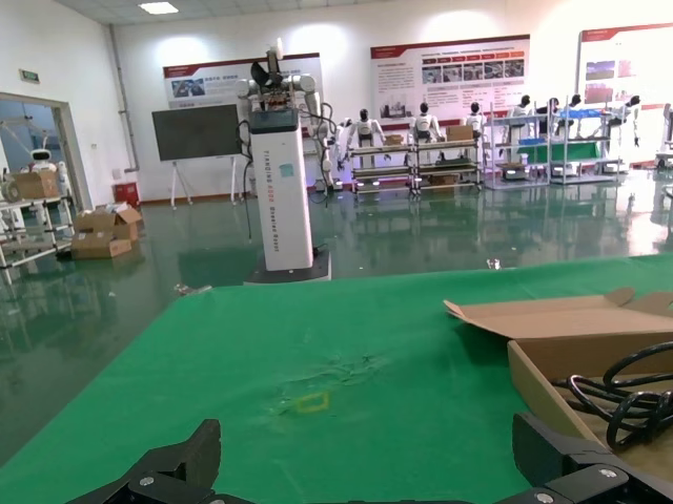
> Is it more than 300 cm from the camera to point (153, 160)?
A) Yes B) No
A
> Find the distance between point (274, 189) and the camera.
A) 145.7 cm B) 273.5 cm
B
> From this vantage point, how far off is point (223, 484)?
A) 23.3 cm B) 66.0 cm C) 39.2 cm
C
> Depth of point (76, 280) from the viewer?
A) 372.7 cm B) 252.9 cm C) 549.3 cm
A
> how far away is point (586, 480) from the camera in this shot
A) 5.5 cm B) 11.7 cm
B
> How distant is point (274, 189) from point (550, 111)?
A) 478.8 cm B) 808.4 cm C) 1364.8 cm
A
